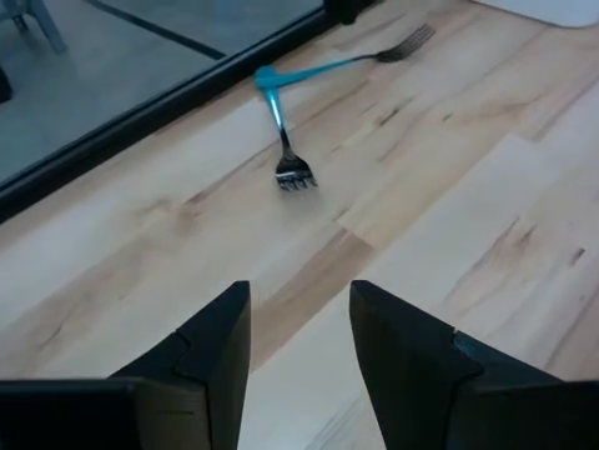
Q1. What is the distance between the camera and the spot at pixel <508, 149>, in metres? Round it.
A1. Looks like 0.31 metres.

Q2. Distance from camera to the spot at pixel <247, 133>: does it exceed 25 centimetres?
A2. yes

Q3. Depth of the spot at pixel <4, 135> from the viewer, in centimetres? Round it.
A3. 191 centimetres.

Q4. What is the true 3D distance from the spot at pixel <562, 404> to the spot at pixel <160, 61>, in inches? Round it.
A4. approx 101 inches

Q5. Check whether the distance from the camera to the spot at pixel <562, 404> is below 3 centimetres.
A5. no

